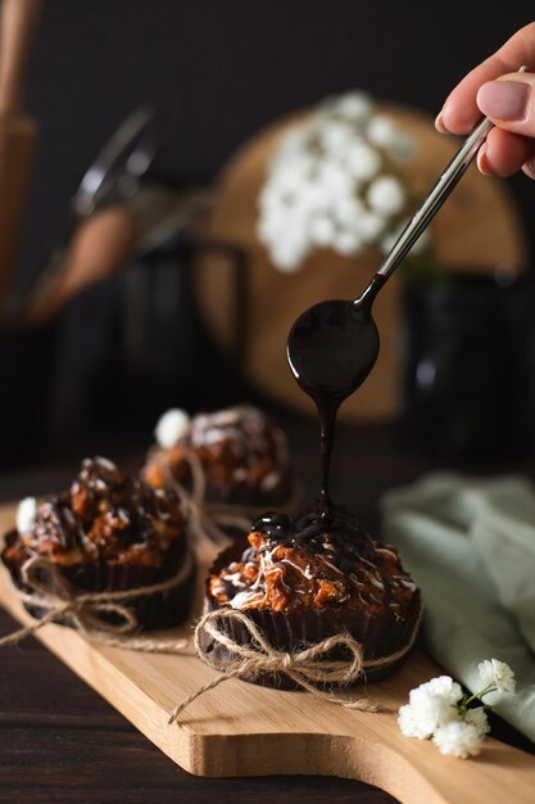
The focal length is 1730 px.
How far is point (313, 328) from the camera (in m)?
0.624
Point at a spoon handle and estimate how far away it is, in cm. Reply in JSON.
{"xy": [436, 197], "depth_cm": 61.3}
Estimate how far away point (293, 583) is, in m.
0.622
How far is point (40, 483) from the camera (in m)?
0.902
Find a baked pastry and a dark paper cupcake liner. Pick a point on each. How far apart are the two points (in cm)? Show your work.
Baked pastry: pixel (314, 588), depth ≈ 61.8 cm
Dark paper cupcake liner: pixel (313, 631), depth ≈ 61.7 cm
Gap in the image plane ≈ 1.5 cm
Depth gap = 61.8 - 61.7 = 0.1 cm
Distance = sqrt(gap in the image plane^2 + depth gap^2) = sqrt(1.5^2 + 0.1^2) = 1.5 cm
